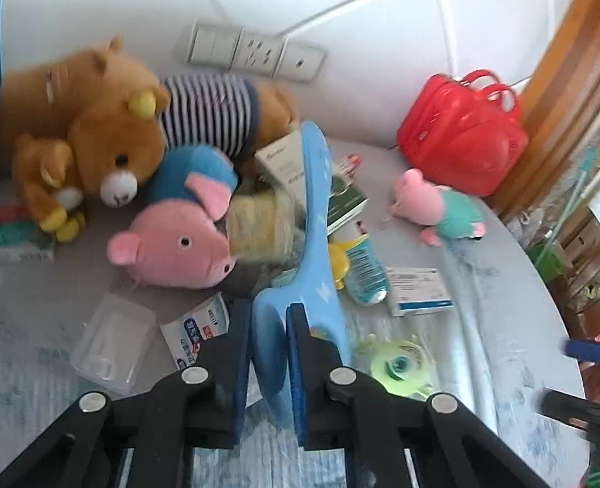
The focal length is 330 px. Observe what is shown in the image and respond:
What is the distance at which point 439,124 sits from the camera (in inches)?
24.67

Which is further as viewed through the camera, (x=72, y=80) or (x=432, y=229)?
(x=432, y=229)

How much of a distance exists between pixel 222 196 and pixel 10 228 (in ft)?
0.854

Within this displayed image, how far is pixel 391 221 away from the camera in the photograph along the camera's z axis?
0.580 metres

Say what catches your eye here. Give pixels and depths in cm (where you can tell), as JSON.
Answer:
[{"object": "clear plastic box", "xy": [113, 342]}, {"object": "blue three-armed boomerang", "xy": [309, 240]}, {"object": "pink pig head plush", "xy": [178, 247], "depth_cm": 29.4}]

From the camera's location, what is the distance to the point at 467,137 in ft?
2.049

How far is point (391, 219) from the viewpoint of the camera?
0.585 metres

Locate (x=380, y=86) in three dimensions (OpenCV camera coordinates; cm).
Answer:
(18.5, -34.3, 66.6)

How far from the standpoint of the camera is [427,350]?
0.418m

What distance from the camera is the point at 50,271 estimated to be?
0.950 feet

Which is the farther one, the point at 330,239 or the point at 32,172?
the point at 330,239

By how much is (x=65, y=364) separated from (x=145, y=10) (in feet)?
1.722

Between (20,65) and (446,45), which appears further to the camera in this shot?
(446,45)

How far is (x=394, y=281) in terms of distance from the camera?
0.453 meters

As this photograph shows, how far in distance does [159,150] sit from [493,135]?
67.3 centimetres

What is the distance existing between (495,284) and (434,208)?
0.223 m

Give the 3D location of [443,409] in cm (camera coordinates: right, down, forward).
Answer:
(3.7, 4.1, 7.0)

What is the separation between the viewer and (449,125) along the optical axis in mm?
614
